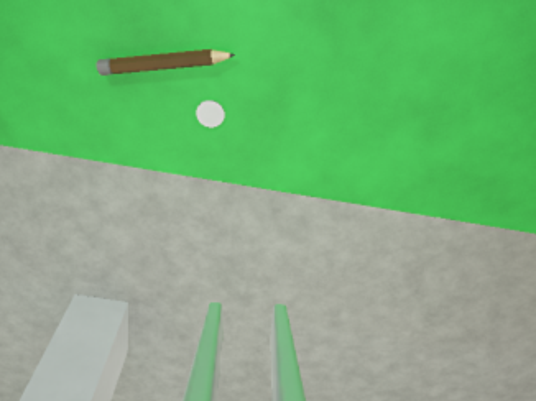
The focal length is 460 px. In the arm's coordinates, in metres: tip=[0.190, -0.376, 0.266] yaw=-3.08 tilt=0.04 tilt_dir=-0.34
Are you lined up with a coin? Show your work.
Coin: pixel (211, 114)
Where the gripper would land: (266, 93)
Offset right in the image ~ -0.036 m
Offset up in the image ~ -0.015 m
Image right, in the arm's axes = (cos(yaw), sin(yaw)) = (cos(-3.08), sin(-3.08)) = (-0.998, -0.062)
Image up, in the arm's axes = (-sin(yaw), cos(yaw)) = (0.062, -0.998)
Move = offset right * image right + offset up * image up = -0.036 * (-0.998, -0.062) + (-0.015) * (0.062, -0.998) = (0.035, 0.017) m
Target = tip + move = (0.190, -0.376) + (0.035, 0.017) = (0.225, -0.359) m
Distance to move = sqrt(0.035**2 + 0.017**2) = 0.039 m
Lined up (within 0.02 m)? 0.039 >= 0.02, so no
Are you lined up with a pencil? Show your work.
Pencil: pixel (161, 61)
Where the gripper would land: (266, 93)
Offset right in the image ~ -0.065 m
Offset up in the image ~ 0.021 m
Image right, in the arm's axes = (cos(yaw), sin(yaw)) = (cos(-3.08), sin(-3.08)) = (-0.998, -0.062)
Image up, in the arm's axes = (-sin(yaw), cos(yaw)) = (0.062, -0.998)
Move = offset right * image right + offset up * image up = -0.065 * (-0.998, -0.062) + 0.021 * (0.062, -0.998) = (0.066, -0.017) m
Target = tip + move = (0.190, -0.376) + (0.066, -0.017) = (0.256, -0.393) m
Distance to move = sqrt(0.066**2 + (-0.017)**2) = 0.068 m
Lined up (within 0.02 m)? 0.068 >= 0.02, so no
